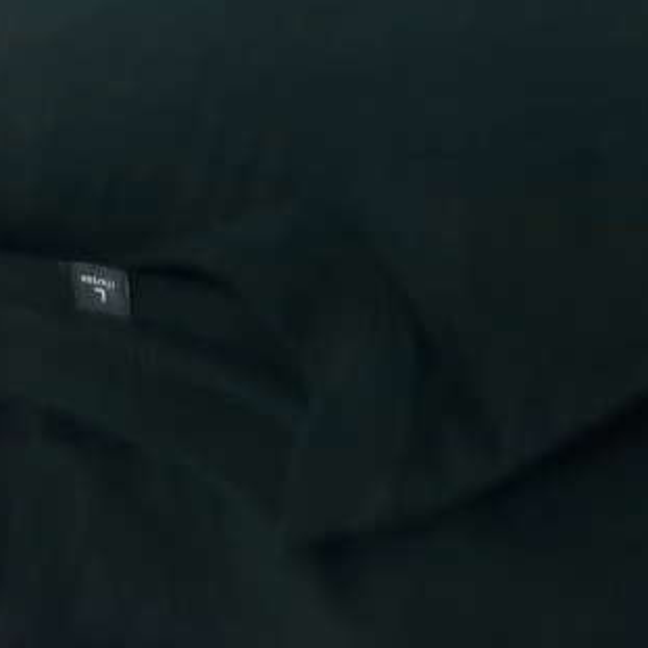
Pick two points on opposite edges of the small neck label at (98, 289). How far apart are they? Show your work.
Actual size ≈ 1.5 cm
Edges: (73, 289), (128, 289)
Size in the image = 128 − 73 = 55 px
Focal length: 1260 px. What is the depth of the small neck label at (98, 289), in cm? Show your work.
Depth = focal length × actual size / size in the image = 1260 × 1.5 / 55 = 34.4 cm
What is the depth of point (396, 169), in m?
0.34
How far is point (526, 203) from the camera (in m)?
0.31
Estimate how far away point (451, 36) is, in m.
0.36
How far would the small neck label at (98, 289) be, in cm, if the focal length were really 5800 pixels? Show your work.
Depth = focal length × actual size / size in the image = 5800 × 1.5 / 55 = 158.2 cm
